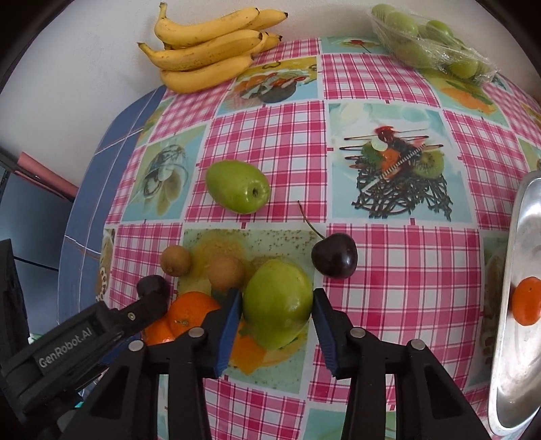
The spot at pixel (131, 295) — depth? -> 18.0 centimetres
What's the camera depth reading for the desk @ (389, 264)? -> 11.9 centimetres
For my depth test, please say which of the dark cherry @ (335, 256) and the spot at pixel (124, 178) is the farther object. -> the spot at pixel (124, 178)
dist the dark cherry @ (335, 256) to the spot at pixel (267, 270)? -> 3.9 centimetres
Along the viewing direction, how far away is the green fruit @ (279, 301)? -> 10.0 centimetres
